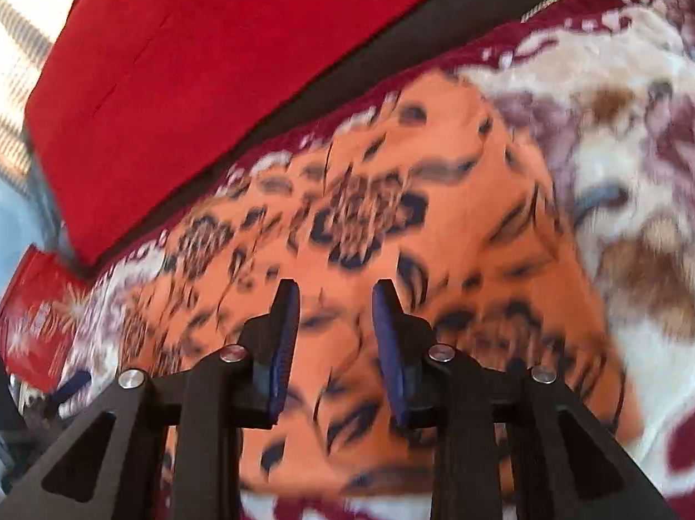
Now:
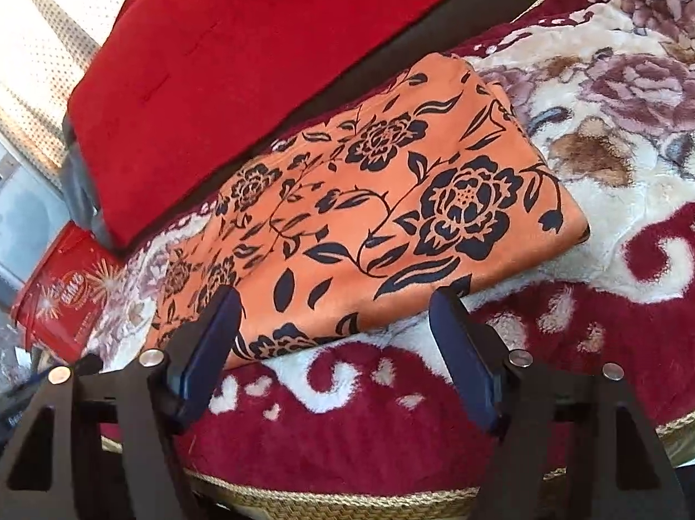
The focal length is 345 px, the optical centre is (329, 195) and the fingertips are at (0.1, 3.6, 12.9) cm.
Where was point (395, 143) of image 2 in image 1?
[379, 228]
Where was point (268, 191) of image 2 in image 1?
[217, 260]
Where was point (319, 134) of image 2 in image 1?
[277, 182]
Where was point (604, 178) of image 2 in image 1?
[667, 320]
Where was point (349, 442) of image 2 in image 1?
out of view
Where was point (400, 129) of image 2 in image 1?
[386, 202]
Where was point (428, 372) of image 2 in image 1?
out of view
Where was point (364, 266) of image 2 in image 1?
[324, 433]
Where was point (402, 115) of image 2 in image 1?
[390, 176]
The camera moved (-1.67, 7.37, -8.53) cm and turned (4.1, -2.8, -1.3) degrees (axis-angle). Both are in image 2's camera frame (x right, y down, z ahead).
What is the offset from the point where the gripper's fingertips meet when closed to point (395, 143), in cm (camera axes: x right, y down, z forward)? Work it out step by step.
Match in image 1: (379, 228)
Lens distortion: small
Without the rotation = (379, 228) rotated by (-4.1, 2.8, 1.3) degrees = (396, 255)
Disparity in y = 255 - 143 = 112 px
Pixels from centre = 255 - 195 = 60 px
Depth = (focal length · move down - pixels from centre · move ahead) / disparity = (345 · 7.37 - 60 · (-8.53)) / 112 = (2542.65 - (-511.8)) / 112 = 3054.45 / 112 = 27.3 cm
Right of the camera ≈ 5.4 cm
Down from the camera ≈ -4.2 cm
Offset = (right, down, depth) - fingertips = (5.4, -4.2, 27.3) - (0.1, 3.6, 12.9) = (5.3, -7.8, 14.4) cm
Between the fingers? no
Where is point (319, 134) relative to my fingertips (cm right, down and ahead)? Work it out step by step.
Match in image 1: (277, 182)
Lens distortion: small
Without the rotation = (277, 182) rotated by (-4.1, 2.8, 1.3) degrees = (294, 206)
Disparity in y = 206 - 134 = 72 px
Pixels from centre = 206 - 195 = 11 px
Depth = (focal length · move down - pixels from centre · move ahead) / disparity = (345 · 7.37 - 11 · (-8.53)) / 72 = (2542.65 - (-93.83)) / 72 = 2636.48 / 72 = 36.6 cm
Right of the camera = (x - centre x) · depth / focal length = (319 - 329) · 36.6 / 345 = -1.1 cm
Down from the camera = (y - centre y) · depth / focal length = (134 - 195) · 36.6 / 345 = -6.5 cm
Offset = (right, down, depth) - fingertips = (-1.1, -6.5, 36.6) - (0.1, 3.6, 12.9) = (-1.2, -10.1, 23.7) cm
Between the fingers? no
